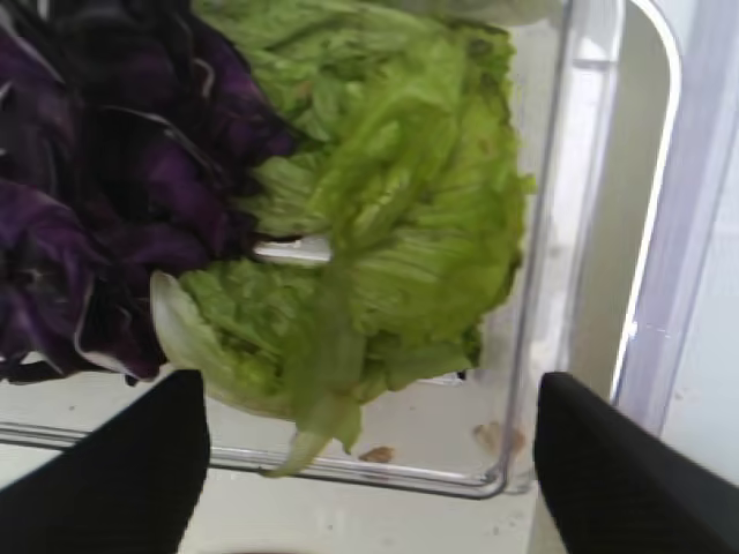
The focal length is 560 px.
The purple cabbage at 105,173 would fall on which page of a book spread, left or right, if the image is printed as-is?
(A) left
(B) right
A
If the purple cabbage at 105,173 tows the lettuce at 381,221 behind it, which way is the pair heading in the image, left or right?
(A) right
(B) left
B
